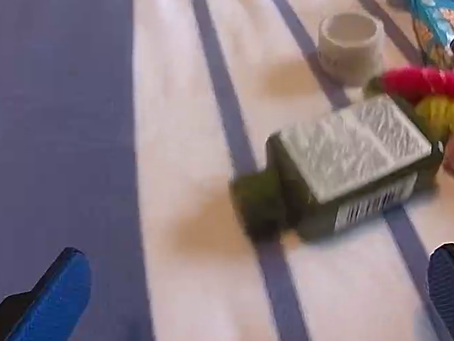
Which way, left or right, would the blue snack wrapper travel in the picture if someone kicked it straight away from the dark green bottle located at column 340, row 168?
right
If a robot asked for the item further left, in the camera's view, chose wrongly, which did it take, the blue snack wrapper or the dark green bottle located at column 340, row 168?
the blue snack wrapper
